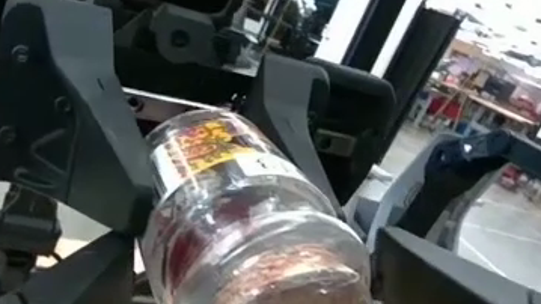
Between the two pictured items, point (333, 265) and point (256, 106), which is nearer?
point (333, 265)

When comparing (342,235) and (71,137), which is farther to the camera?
(71,137)

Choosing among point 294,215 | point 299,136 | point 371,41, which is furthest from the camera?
point 371,41

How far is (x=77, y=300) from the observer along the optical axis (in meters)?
0.069

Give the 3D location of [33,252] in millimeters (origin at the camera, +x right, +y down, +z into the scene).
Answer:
(-317, 134, 618)

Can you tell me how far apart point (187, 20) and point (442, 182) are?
1.699 feet

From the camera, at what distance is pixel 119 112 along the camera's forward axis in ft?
0.390

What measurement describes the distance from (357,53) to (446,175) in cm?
19.3

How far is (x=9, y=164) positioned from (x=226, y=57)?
8.5 centimetres

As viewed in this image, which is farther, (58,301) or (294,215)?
(294,215)

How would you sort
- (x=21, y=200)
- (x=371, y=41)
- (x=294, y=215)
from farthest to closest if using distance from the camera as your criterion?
(x=371, y=41) > (x=21, y=200) > (x=294, y=215)

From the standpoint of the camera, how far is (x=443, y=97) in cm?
516.5

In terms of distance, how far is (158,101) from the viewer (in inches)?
6.46

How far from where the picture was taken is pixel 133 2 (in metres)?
0.176

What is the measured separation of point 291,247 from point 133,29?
115mm

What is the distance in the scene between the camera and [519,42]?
483.4 cm

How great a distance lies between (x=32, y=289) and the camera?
0.229 feet

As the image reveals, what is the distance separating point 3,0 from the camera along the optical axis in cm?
13.7

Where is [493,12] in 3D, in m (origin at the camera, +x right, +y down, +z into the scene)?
(2.048, -1.293, 4.804)

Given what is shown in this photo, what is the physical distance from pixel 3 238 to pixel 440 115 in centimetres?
509.1

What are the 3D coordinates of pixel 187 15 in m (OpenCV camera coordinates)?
(-0.030, -0.049, 0.175)

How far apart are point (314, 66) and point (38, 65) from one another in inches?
3.60

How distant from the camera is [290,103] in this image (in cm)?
16.1
